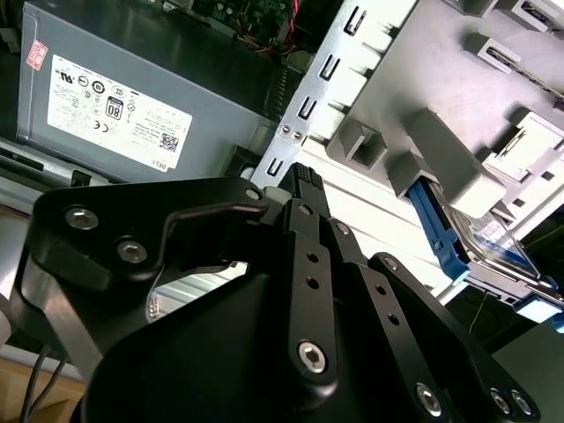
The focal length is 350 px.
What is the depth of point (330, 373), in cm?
6.3
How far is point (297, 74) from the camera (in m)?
0.31
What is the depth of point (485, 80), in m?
0.32
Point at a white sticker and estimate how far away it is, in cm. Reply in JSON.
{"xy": [92, 107], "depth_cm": 19.6}
